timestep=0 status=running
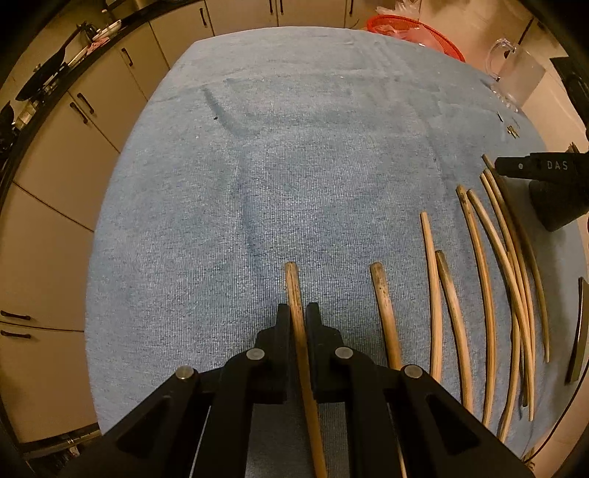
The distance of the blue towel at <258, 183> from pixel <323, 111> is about 8.9 cm.
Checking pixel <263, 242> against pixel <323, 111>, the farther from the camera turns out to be pixel <323, 111>.
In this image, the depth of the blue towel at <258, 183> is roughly 14.0 cm.
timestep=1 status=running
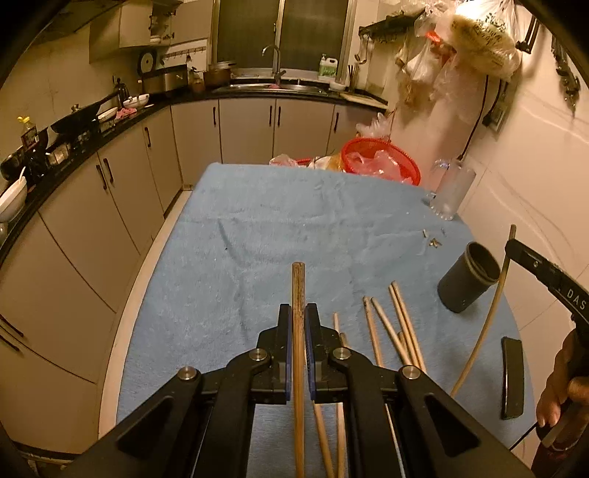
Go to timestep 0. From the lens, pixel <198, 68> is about 19.7 cm away.
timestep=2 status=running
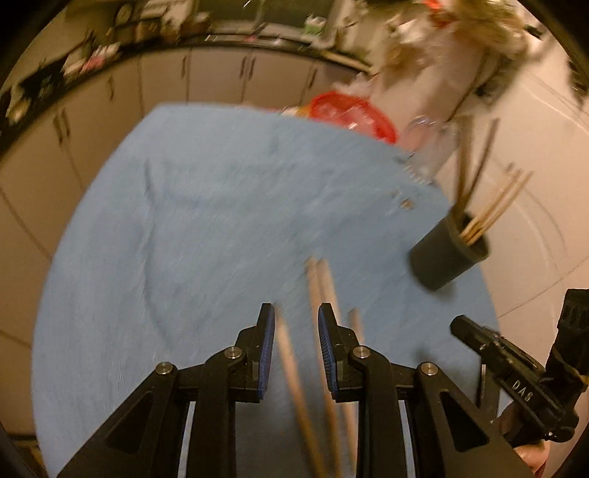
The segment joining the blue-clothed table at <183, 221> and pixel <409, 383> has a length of 25.4 cm.
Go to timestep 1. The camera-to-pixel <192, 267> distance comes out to 31.8 cm.
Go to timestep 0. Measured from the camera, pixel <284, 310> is 11.2 cm away.
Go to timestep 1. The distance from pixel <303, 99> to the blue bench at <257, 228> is 118.9 cm.
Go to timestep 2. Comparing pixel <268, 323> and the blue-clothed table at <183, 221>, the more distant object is the blue-clothed table at <183, 221>.
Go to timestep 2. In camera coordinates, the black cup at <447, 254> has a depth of 22.3 cm.
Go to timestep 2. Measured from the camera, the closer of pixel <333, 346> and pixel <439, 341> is pixel <333, 346>.
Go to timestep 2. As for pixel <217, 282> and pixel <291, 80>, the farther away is pixel <291, 80>.
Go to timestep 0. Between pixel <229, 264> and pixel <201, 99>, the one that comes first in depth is pixel <229, 264>.
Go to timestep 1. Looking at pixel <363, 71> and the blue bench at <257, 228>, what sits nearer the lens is the blue bench at <257, 228>.
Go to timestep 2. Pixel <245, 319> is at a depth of 19.9 cm.
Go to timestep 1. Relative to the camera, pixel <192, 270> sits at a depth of 31.5 cm.
